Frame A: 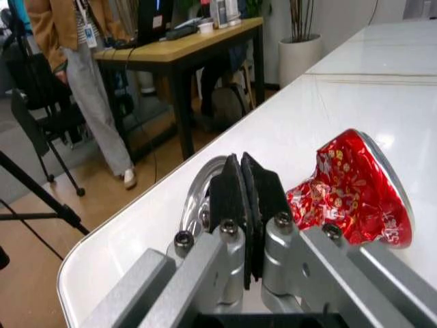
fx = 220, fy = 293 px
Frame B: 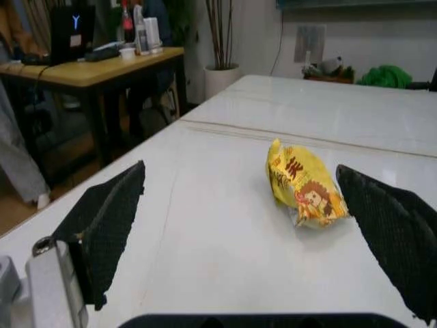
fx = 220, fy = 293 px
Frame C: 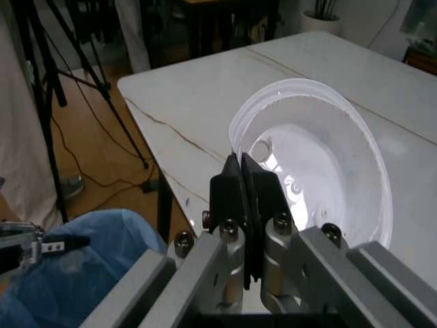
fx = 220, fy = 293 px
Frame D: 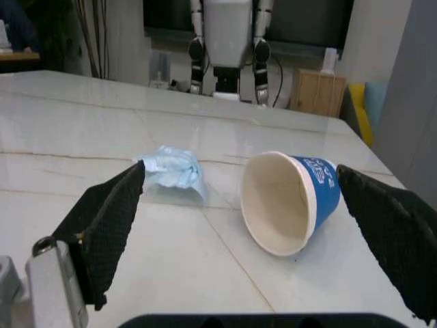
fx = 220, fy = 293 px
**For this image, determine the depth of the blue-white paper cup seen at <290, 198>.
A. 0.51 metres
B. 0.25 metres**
B. 0.25 metres

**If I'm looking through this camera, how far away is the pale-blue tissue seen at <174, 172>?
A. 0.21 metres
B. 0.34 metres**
B. 0.34 metres

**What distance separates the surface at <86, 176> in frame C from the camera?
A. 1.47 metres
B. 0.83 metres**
A. 1.47 metres

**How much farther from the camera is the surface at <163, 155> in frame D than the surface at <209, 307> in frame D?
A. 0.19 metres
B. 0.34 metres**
A. 0.19 metres

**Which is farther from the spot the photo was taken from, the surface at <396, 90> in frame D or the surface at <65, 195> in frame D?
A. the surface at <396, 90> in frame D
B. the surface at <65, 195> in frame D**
A. the surface at <396, 90> in frame D

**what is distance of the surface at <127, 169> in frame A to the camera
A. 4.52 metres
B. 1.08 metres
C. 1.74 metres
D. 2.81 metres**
C. 1.74 metres

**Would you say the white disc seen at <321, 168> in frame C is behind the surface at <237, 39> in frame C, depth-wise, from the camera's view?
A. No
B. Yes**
A. No

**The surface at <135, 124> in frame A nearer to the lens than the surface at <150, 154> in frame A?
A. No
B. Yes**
A. No

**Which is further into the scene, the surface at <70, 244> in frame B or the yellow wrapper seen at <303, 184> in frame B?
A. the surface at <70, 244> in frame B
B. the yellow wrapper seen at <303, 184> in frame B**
B. the yellow wrapper seen at <303, 184> in frame B

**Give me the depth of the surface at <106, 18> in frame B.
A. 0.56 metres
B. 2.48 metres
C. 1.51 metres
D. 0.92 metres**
B. 2.48 metres

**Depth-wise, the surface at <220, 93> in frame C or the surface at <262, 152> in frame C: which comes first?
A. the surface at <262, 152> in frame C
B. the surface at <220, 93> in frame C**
A. the surface at <262, 152> in frame C

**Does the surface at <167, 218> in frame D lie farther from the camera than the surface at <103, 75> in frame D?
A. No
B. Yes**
A. No

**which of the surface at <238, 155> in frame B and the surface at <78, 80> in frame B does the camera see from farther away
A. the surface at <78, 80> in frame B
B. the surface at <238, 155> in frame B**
A. the surface at <78, 80> in frame B

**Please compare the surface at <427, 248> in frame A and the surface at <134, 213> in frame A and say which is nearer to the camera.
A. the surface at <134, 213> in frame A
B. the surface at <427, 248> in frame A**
B. the surface at <427, 248> in frame A

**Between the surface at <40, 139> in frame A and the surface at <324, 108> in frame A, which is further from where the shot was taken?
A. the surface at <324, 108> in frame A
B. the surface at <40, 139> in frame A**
B. the surface at <40, 139> in frame A

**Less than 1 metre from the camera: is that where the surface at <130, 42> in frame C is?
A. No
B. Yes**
A. No

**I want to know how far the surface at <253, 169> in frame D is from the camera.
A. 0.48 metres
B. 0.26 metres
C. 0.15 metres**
B. 0.26 metres

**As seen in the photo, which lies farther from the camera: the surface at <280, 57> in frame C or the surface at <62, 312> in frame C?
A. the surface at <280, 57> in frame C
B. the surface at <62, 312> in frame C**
A. the surface at <280, 57> in frame C

